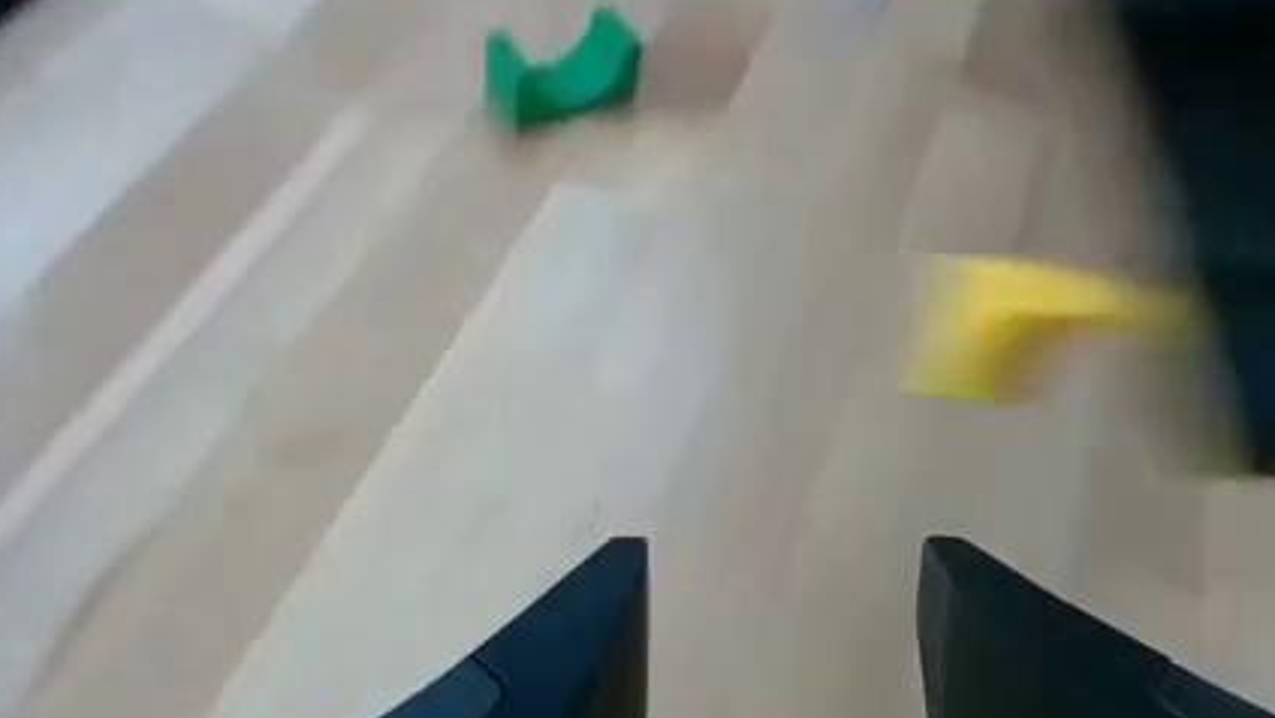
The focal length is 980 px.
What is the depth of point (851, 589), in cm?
32.8
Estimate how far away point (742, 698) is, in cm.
30.3
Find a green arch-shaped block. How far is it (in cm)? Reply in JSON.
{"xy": [562, 73], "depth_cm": 42.4}
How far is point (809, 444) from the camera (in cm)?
35.5
